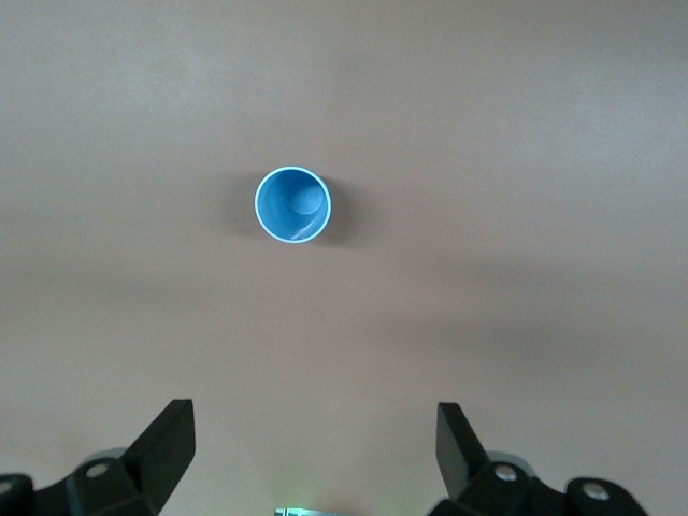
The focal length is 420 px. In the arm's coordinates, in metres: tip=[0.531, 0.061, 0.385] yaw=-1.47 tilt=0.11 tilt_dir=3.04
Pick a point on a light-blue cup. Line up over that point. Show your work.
Light-blue cup: pixel (292, 198)
Going straight down, the gripper lands at: (342, 238)
Gap right in the picture ≈ -0.061 m
Gap up in the picture ≈ 0.052 m
Picture right, in the arm's axes = (cos(yaw), sin(yaw)) = (cos(-1.47), sin(-1.47)) = (0.101, -0.995)
Picture up, in the arm's axes = (-sin(yaw), cos(yaw)) = (0.995, 0.101)
Move = gap right × picture right + gap up × picture up = -0.061 × (0.101, -0.995) + 0.052 × (0.995, 0.101) = (0.046, 0.066) m
New position = tip + move = (0.531, 0.061) + (0.046, 0.066) = (0.577, 0.127) m
Length of the move = √(0.046² + 0.066²) = 0.080 m
Lined up before the move (within 0.02 m)? 0.080 ≥ 0.02, so no
